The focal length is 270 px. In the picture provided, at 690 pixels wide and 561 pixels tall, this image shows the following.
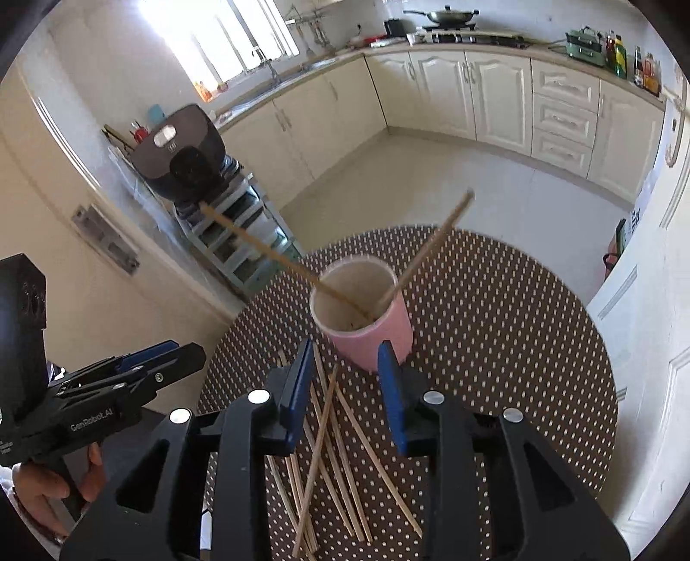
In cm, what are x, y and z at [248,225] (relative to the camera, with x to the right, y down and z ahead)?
(-34.6, -20.2, 90.2)

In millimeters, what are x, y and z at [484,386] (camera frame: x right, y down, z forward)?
(149, 112, 241)

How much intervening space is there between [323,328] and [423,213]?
1250 mm

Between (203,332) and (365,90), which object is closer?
(203,332)

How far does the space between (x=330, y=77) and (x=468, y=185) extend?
3.727ft

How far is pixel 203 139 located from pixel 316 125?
1.113m

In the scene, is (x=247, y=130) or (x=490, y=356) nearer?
(x=490, y=356)

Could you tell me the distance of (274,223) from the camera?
3.194 ft

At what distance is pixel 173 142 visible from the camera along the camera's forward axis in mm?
562

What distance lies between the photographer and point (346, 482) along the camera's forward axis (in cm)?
22.4

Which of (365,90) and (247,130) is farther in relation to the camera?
(365,90)

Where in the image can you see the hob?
(496, 41)

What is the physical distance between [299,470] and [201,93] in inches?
82.64

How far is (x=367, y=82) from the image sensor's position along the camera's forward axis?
1.582m

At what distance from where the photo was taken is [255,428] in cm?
6.6

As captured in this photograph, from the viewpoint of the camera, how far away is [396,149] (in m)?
1.762

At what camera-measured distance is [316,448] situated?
247 mm

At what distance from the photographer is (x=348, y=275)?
258 millimetres

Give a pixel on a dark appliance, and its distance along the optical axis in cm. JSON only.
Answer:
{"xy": [181, 155], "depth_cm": 59.8}
